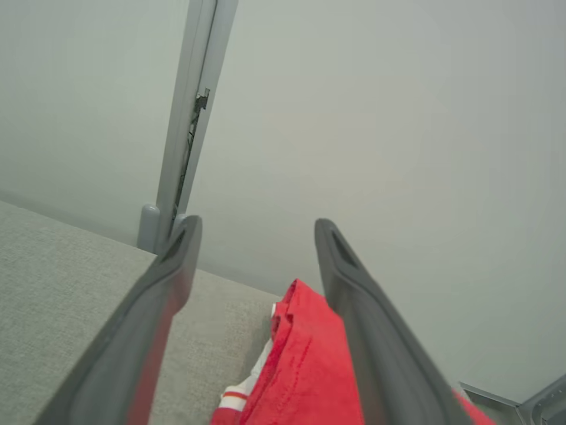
- distance from camera to the spot at [96, 256]: 29.3 centimeters
- the spot at [84, 72] camera range: 47.3 centimeters
- the spot at [476, 91] distance to camera: 46.6 centimeters
- camera depth of the spot at [536, 378]: 75.3 centimeters
- the spot at [5, 290] camera distance: 21.9 centimeters
- distance from camera to the spot at [559, 35]: 42.2 centimeters
- distance from camera to the spot at [149, 49]: 45.3 centimeters
